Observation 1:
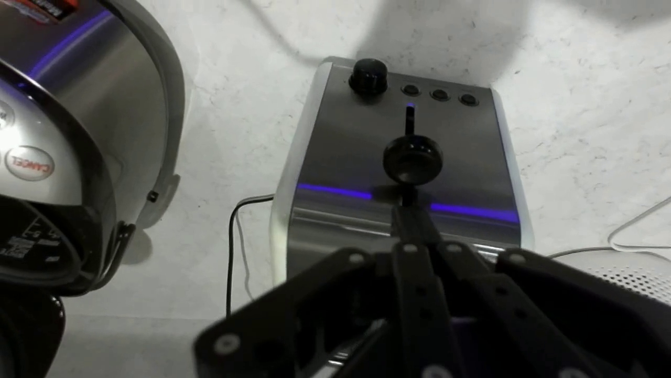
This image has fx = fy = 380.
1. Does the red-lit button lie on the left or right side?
Left
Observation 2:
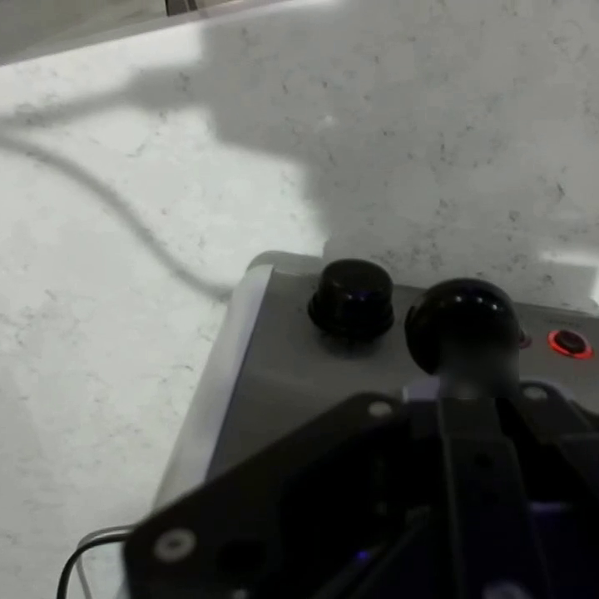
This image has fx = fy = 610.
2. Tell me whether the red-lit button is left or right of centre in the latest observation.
Right
